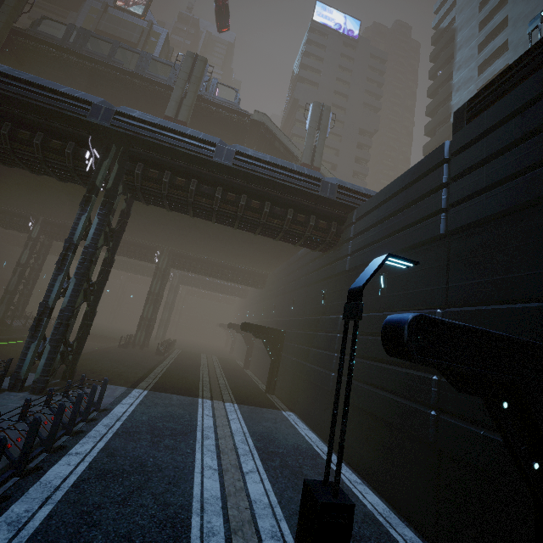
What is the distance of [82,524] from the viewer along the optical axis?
5246 mm

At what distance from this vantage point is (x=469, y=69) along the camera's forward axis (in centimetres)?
2925

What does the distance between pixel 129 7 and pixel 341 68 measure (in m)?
38.1

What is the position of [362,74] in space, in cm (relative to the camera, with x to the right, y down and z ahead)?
(1768, -3824, 5262)

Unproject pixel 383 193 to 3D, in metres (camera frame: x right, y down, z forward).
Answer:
(5.20, -3.63, 12.57)

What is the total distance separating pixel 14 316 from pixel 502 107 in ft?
127

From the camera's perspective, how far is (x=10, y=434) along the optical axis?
666cm

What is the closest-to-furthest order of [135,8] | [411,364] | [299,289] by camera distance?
[411,364] → [299,289] → [135,8]

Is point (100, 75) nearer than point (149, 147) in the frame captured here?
No

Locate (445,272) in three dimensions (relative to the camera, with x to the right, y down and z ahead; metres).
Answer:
(5.35, 0.04, 8.34)

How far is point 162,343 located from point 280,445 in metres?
24.1

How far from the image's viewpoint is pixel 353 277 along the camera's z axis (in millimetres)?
13828

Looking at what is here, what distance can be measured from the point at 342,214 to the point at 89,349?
86.7ft

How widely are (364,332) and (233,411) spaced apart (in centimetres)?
830

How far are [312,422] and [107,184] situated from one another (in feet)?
55.2

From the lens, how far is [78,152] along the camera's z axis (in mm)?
13039

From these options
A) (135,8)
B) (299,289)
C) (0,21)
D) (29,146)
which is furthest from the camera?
(135,8)

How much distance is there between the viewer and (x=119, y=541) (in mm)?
5031

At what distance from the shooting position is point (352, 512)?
310 centimetres

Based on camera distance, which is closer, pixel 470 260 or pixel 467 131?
pixel 470 260

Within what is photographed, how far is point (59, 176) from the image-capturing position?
1444 centimetres

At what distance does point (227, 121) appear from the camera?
30.3 m

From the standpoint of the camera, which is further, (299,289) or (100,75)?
(100,75)
